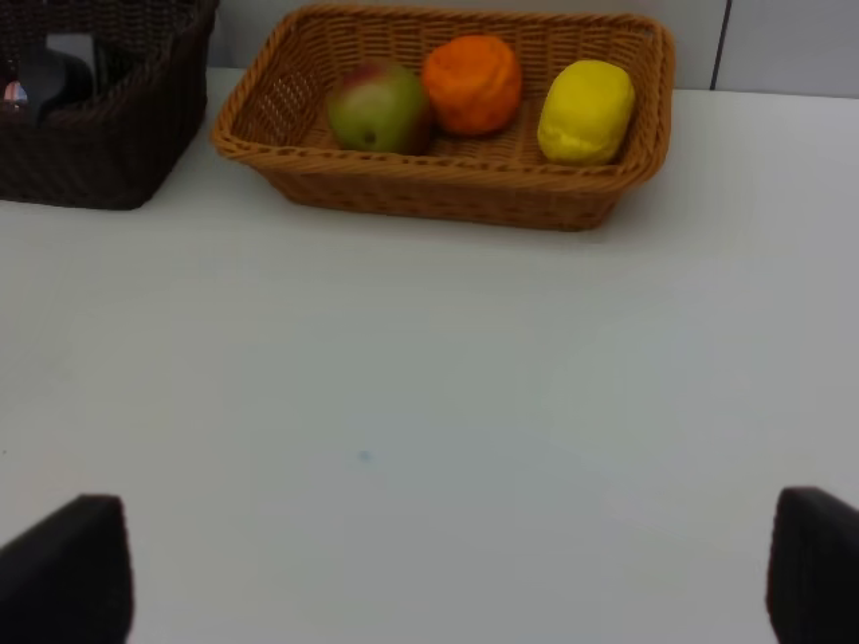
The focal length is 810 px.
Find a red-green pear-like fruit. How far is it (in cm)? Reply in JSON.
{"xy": [379, 108], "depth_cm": 54.7}
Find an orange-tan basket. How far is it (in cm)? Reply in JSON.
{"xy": [443, 187], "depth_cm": 51.8}
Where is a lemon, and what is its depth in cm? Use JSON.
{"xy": [587, 110], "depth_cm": 52.6}
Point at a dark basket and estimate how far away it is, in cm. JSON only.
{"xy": [108, 149], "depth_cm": 53.8}
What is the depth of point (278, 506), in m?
0.428
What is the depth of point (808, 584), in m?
0.108
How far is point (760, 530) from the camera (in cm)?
39.4
